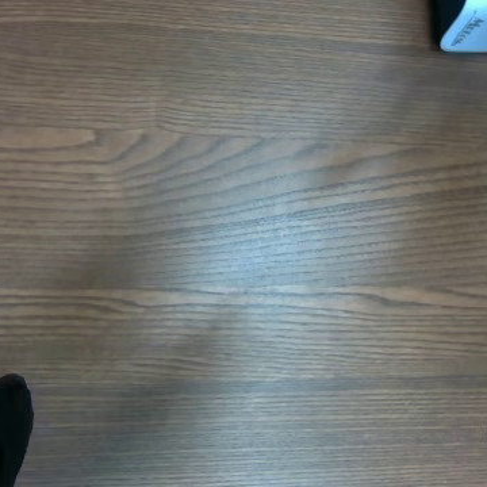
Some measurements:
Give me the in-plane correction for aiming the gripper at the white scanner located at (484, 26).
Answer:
Right by 7 inches and up by 3 inches.
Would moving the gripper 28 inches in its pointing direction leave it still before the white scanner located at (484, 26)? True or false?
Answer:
False.
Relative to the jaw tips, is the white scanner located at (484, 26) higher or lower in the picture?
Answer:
Higher.
